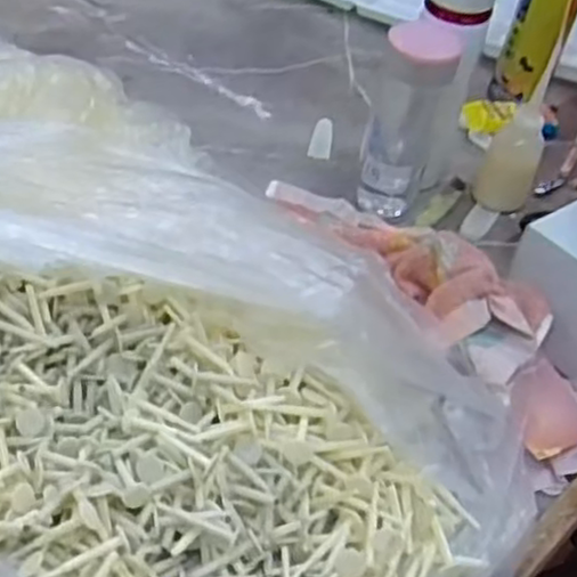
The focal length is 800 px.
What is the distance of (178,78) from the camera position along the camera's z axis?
973mm

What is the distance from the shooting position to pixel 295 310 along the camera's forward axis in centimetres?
57.0

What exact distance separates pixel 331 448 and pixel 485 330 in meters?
0.156

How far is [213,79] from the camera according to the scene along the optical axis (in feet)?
3.219

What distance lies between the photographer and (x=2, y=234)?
1.752 feet

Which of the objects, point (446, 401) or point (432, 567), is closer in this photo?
point (432, 567)

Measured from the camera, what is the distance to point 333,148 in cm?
89.0

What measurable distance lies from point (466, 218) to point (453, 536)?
38.3cm

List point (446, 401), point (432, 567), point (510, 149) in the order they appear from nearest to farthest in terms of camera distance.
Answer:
point (432, 567), point (446, 401), point (510, 149)

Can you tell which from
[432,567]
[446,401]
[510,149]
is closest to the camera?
[432,567]

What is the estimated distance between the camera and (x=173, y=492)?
533 mm

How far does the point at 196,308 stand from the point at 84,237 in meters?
0.111

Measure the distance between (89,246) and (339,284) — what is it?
174 mm

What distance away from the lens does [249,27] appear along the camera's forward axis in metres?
1.068

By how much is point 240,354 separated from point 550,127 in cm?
56.6

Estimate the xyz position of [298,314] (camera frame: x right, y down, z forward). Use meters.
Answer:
(0.006, 0.018, 0.571)

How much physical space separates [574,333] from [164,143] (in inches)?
14.79

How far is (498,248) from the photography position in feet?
2.599

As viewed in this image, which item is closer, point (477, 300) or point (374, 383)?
point (374, 383)

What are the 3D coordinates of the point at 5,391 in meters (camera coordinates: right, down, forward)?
(-0.210, 0.076, 0.577)

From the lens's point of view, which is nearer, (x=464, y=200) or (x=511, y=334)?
(x=511, y=334)

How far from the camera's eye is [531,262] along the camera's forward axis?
0.687 m

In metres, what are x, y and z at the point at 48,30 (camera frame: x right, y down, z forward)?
(-0.305, -0.327, 1.020)
